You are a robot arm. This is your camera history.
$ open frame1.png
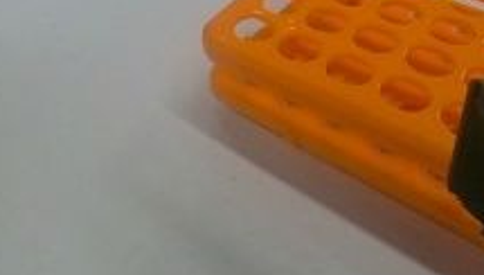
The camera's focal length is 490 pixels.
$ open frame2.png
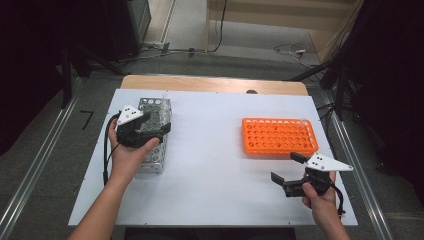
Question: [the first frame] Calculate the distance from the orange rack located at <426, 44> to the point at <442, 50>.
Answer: That's roughly 0.006 metres.

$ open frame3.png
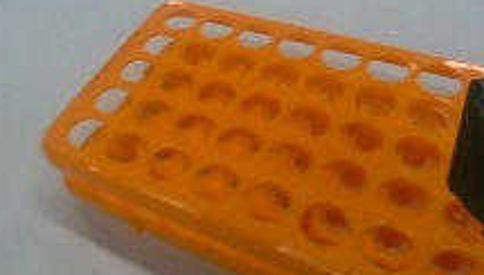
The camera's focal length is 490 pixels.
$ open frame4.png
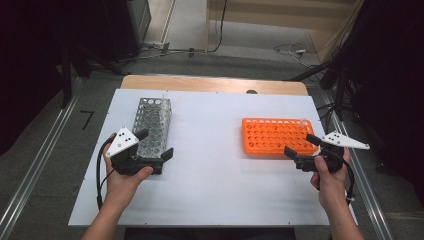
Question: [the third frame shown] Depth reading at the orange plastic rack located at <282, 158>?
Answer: Depth: 0.210 metres.

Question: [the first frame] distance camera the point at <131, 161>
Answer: 0.226 metres or so.

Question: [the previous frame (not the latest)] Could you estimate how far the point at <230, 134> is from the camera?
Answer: The camera is 0.218 metres from the point at <230, 134>.

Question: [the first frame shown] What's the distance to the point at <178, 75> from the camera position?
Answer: Approximately 0.262 metres.

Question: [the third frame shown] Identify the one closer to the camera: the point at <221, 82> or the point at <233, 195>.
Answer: The point at <233, 195>, by the look of it.

